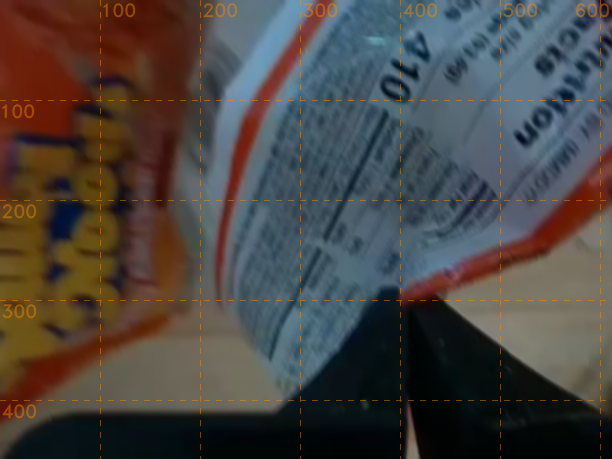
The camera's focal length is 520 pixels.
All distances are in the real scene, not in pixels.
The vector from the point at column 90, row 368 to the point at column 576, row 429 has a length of 23.5 centimetres.
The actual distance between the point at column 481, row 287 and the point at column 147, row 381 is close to 16.6 centimetres.
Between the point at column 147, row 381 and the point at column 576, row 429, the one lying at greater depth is the point at column 147, row 381.
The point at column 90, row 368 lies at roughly 23.7 centimetres from the camera.
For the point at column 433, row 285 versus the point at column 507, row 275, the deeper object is the point at column 507, row 275.
